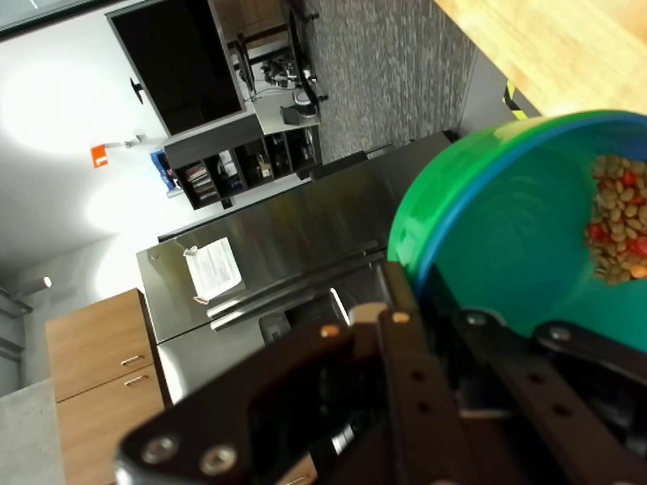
Operator: depth check: pixel (124, 390) vs pixel (238, 123), which is farther
Robot: pixel (238, 123)
Operator: Q: distance between pixel (238, 123) and pixel (102, 227) in m? Leave out the unit.
Robot: 1.86
Operator: From pixel (142, 271), how far is pixel (373, 57) in m? Leave out the unit.
Robot: 2.05
Operator: Straight-line distance, pixel (129, 360) to pixel (98, 309) in m? Leave out the unit.
Robot: 0.32
Operator: What distance is pixel (129, 360) from the camera at in m? Leave out the unit.
Robot: 2.22
Operator: Depth to pixel (98, 309), please. Give it in m. Leave out the unit.
Robot: 2.35
Operator: Distance of pixel (373, 57) from the lens in m? Leave out the unit.
Robot: 3.26
Operator: Is it pixel (142, 271) or pixel (102, 227) that's closer to the camera?
Robot: pixel (142, 271)
